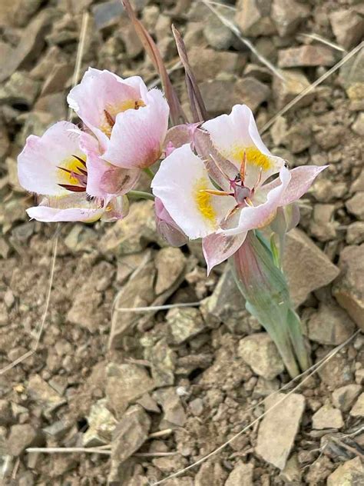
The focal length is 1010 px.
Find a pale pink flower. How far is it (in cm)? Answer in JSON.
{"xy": [232, 184], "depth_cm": 30.4}
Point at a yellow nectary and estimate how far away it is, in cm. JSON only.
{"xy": [204, 200], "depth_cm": 30.6}
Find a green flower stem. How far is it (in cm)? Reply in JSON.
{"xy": [269, 299], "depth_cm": 34.3}
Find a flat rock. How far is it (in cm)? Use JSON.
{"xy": [306, 266], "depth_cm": 38.1}
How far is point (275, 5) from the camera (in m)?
0.439
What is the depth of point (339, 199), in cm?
40.5
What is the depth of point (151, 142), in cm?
29.7
